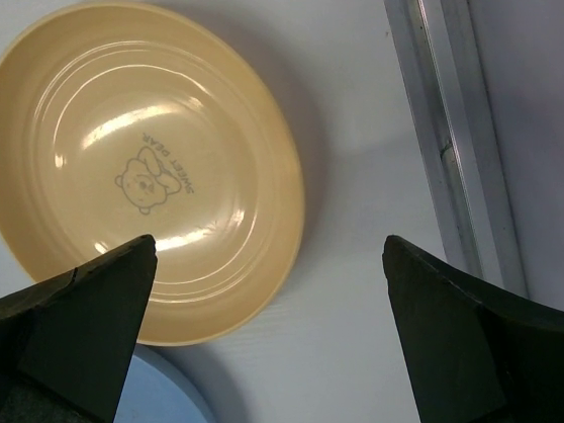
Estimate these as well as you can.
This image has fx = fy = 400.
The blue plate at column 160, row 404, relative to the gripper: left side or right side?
left
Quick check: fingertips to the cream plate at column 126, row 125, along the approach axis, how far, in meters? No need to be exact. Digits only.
0.10
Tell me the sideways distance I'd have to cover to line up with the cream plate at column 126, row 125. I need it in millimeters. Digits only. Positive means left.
86
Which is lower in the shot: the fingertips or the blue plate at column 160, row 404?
the blue plate at column 160, row 404
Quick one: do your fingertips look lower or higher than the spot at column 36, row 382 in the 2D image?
higher
